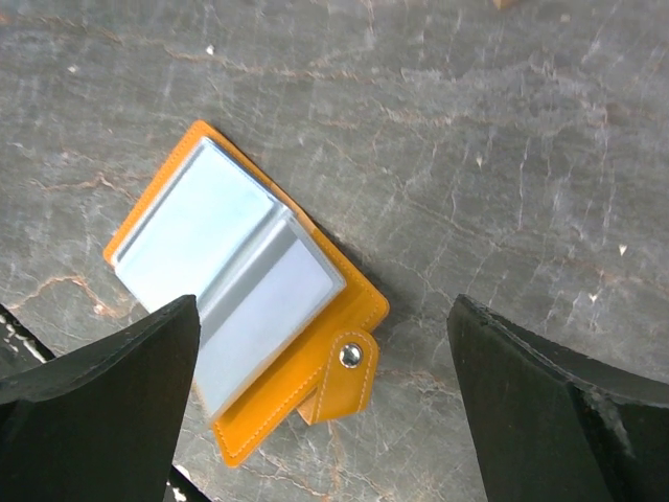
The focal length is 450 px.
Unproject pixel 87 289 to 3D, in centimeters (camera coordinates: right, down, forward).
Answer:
(-15.4, 2.4, 27.8)

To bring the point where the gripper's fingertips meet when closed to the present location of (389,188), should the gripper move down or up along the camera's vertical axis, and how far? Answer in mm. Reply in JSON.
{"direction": "up", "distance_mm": 48}

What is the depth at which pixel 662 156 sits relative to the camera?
7.61 inches

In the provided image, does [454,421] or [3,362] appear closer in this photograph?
[454,421]

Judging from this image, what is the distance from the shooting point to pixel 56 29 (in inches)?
12.01

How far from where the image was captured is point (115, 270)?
0.835 feet

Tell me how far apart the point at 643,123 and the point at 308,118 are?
156mm

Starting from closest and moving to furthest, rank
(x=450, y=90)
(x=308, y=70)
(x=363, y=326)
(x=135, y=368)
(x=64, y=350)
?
(x=135, y=368) < (x=363, y=326) < (x=450, y=90) < (x=308, y=70) < (x=64, y=350)

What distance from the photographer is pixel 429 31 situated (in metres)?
0.23

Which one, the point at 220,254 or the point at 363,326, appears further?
the point at 220,254

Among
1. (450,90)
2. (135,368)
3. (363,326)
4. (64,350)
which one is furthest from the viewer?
(64,350)

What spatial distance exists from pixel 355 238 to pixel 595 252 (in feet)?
0.35

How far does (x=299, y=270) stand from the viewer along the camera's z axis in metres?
0.21

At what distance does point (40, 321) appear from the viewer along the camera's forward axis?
0.942 feet

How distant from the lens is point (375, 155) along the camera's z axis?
0.23m

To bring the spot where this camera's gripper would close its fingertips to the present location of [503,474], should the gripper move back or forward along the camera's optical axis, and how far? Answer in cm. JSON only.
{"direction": "back", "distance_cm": 4.4}

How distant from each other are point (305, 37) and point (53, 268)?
0.21m

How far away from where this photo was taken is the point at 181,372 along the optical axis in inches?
5.14

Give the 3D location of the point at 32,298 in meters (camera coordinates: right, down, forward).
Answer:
(-0.197, 0.031, 0.290)

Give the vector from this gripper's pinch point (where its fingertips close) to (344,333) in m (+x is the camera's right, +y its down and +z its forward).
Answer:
(0.008, 0.016, 0.035)

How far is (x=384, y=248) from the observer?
22.5 cm

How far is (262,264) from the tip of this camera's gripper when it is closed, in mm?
86

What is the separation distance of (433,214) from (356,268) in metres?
0.05

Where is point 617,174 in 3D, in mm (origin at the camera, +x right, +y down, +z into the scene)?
(123, -34, 198)

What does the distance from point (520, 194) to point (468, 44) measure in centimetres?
7.9

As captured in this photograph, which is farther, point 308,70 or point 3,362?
point 3,362

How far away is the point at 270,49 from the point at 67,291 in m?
0.19
